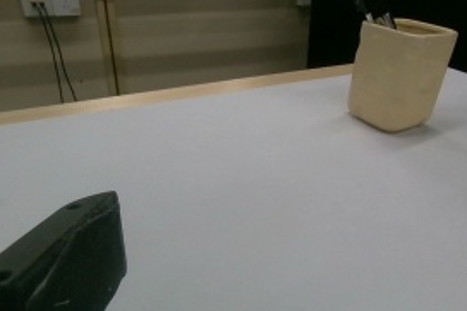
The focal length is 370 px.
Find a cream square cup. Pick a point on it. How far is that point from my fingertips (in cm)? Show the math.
Where the fingertips would meet: at (295, 202), depth ≈ 11.2 cm
Cream square cup: at (404, 55), depth ≈ 37.2 cm
Forward = object depth - fingertip depth = 37.2 - 11.2 = 26.0 cm
Right of the fingertips ≈ 13.4 cm
Down from the fingertips ≈ -13.1 cm
Distance = √(forward² + right² + down²) = √(26.0² + 13.4² + (-13.1)²) = 32.0 cm
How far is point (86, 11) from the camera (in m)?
1.29
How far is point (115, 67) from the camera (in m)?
1.44
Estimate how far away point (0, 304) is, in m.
0.06
